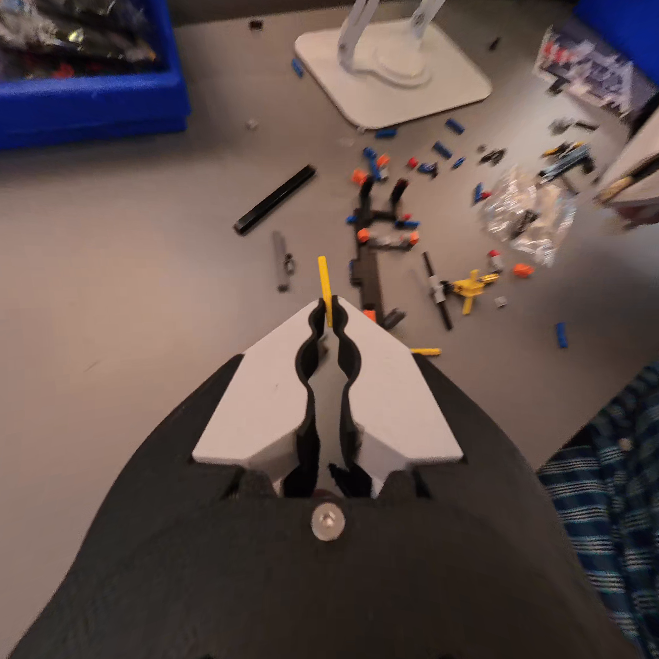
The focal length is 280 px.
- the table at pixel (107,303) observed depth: 8 inches.
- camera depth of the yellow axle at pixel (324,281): 6 inches.
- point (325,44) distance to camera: 13 inches.
